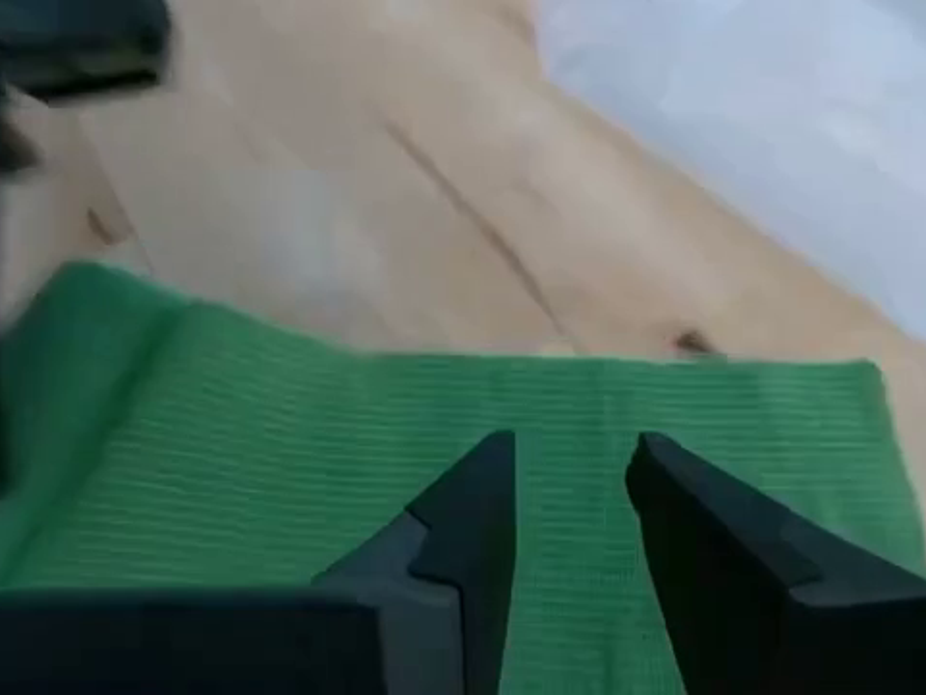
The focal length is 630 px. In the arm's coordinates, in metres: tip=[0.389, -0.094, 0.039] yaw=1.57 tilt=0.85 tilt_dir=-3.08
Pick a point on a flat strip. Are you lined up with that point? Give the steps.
Flat strip: pixel (570, 416)
Going straight down, the gripper lands at: (580, 513)
Error right in the picture ≈ -0.002 m
Error up in the picture ≈ 0.024 m
Picture right, in the arm's axes = (cos(yaw), sin(yaw)) = (cos(1.57), sin(1.57)) = (0.001, 1.000)
Picture up, in the arm's axes = (-sin(yaw), cos(yaw)) = (-1.000, 0.001)
Move = error right · picture right + error up · picture up = -0.002 · (0.001, 1.000) + 0.024 · (-1.000, 0.001) = (-0.024, -0.002) m
New position = tip + move = (0.389, -0.094) + (-0.024, -0.002) = (0.365, -0.096) m
Distance to move = √((-0.024)² + (-0.002)²) = 0.024 m
Lined up (within 0.02 m)? 0.024 ≥ 0.02, so no
